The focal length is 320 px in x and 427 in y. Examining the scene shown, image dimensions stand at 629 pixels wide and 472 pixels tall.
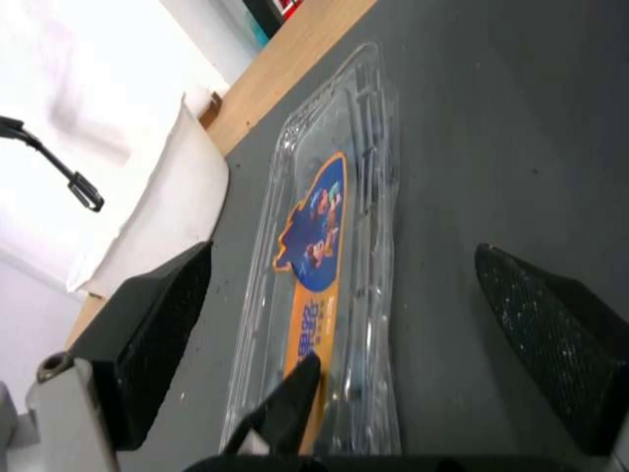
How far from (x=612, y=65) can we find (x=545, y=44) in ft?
0.122

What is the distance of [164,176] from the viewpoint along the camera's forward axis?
33.6cm

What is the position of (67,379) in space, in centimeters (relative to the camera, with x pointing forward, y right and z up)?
(6.5, -5.1, -2.2)

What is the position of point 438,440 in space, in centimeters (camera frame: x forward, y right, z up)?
(13.0, 5.0, -6.2)

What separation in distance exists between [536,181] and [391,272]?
0.250 ft

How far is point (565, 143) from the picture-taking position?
0.475 ft

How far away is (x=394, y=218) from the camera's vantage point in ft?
0.643

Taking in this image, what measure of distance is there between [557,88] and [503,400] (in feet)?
0.396

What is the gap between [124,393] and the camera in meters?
0.071

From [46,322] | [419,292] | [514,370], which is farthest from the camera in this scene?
[46,322]

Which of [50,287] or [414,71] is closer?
[414,71]

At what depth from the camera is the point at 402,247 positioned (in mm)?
183

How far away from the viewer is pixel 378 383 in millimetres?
152

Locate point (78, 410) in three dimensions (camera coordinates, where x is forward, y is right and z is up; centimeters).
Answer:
(6.2, -4.7, -2.5)

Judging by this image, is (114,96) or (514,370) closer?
(514,370)

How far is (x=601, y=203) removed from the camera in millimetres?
125

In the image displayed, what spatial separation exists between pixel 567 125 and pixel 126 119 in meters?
0.820

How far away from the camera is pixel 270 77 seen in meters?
0.496

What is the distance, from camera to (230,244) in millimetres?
337

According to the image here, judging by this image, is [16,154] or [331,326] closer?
[331,326]

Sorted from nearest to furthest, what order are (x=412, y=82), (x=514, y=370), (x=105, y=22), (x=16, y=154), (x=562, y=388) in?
(x=562, y=388), (x=514, y=370), (x=412, y=82), (x=105, y=22), (x=16, y=154)

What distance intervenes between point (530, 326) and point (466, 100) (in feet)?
0.447

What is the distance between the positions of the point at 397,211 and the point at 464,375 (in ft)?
0.280
